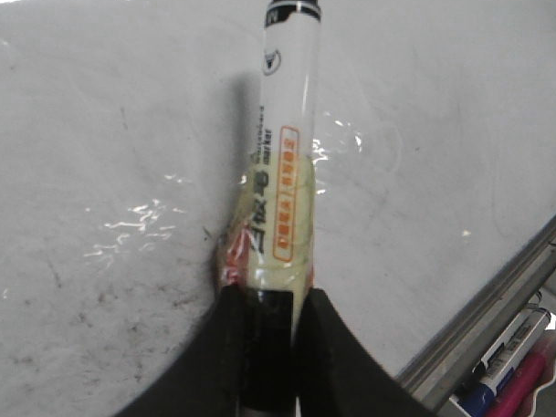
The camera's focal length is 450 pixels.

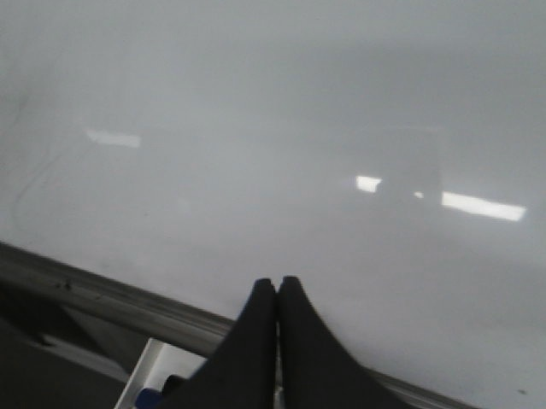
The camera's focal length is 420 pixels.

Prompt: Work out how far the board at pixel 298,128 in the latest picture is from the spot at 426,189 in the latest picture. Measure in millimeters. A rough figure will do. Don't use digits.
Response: Sixty-two millimetres

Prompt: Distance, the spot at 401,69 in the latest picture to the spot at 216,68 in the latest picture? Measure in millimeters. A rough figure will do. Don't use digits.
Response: Eighty-five millimetres

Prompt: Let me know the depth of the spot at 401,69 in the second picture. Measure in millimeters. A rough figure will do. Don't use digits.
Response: One hundred seventy-five millimetres

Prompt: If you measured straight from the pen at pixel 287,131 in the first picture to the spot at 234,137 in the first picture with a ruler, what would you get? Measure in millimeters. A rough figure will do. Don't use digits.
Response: Thirty-five millimetres

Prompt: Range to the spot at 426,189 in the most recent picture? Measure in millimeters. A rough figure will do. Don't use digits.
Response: One hundred seventy-eight millimetres

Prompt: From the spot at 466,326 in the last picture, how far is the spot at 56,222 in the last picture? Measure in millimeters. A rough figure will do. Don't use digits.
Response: Two hundred ten millimetres

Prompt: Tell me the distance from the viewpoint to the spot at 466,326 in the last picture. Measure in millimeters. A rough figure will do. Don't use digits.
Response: One hundred eighty millimetres

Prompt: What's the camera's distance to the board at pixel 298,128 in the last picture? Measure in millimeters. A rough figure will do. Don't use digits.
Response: One hundred ninety-two millimetres

